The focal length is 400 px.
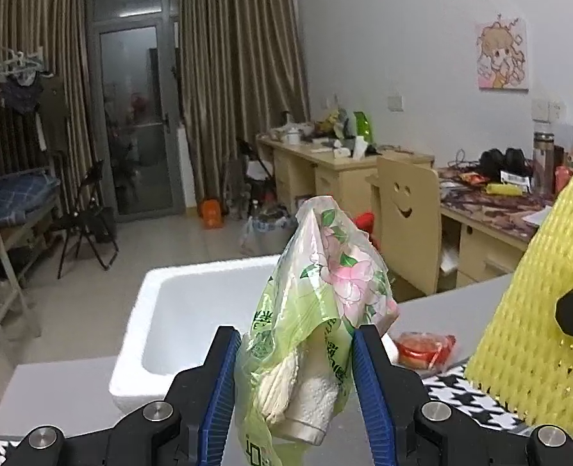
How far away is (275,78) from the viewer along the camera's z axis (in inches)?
142.61

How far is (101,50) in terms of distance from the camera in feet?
10.645

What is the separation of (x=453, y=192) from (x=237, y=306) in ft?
3.330

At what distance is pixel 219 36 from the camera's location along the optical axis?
3360 mm

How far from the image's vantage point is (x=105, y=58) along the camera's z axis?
328.8 cm

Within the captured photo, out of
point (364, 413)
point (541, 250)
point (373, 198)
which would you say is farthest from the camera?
point (373, 198)

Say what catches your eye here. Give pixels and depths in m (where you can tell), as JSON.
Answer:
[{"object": "yellow foam net", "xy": [548, 333]}, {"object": "foam box", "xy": [190, 300], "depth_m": 0.351}, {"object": "green flowered plastic bag", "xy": [318, 300], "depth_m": 0.105}, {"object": "red packet", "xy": [416, 347], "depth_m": 0.439}]

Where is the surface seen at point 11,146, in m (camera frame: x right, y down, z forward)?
(-2.661, -0.836, 3.071)

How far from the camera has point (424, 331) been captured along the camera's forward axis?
0.502 meters

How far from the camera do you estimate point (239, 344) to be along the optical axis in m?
0.113

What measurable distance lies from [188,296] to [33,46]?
12.586ft

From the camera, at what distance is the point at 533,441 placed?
2.44 inches

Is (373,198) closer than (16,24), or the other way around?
(373,198)

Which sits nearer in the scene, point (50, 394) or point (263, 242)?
point (50, 394)

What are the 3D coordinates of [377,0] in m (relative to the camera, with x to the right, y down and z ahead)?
(0.576, -1.487, 2.164)

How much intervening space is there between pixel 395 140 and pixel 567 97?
128.7 centimetres

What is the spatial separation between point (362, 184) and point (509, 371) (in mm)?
1776

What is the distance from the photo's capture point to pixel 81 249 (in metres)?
3.073
